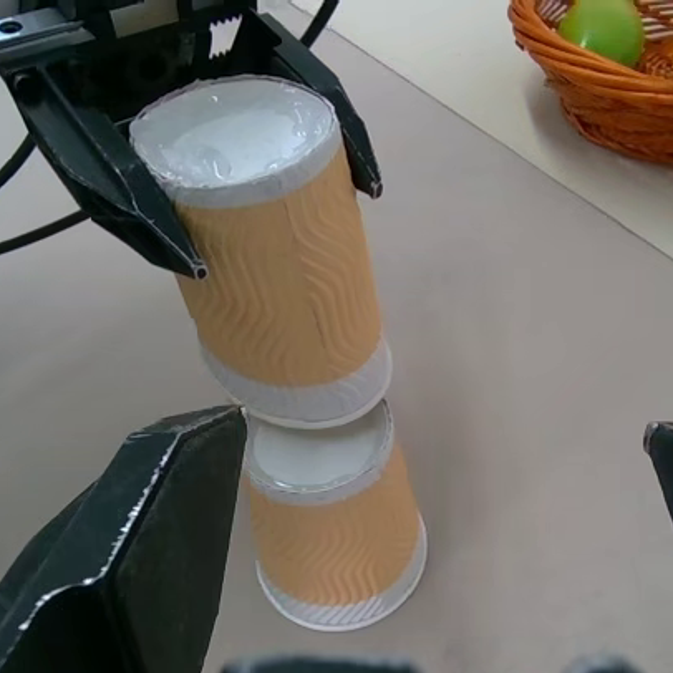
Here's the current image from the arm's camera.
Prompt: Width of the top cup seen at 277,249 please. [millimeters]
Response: 51 mm.

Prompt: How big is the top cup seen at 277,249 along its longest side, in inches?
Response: 4 in.

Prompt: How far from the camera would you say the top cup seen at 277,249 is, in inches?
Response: 6 in.

